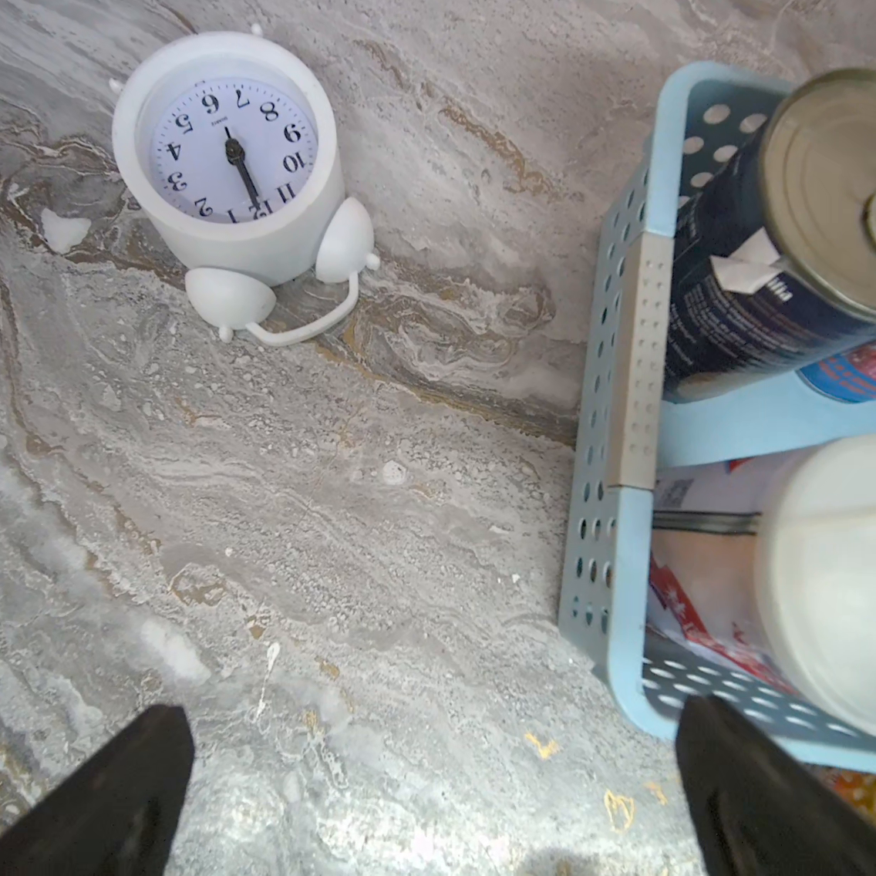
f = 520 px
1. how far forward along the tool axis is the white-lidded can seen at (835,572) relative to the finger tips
2.8 cm
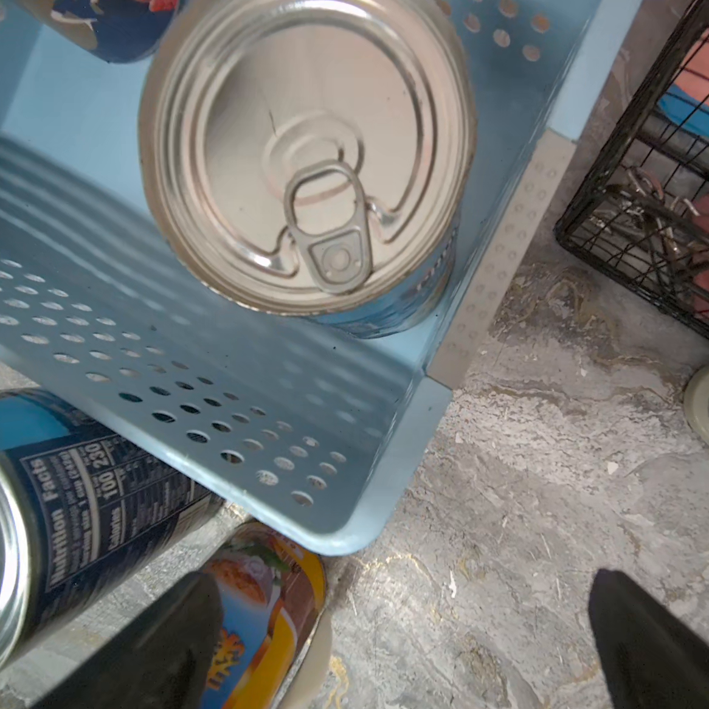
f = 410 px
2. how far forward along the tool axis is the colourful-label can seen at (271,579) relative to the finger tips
6.0 cm
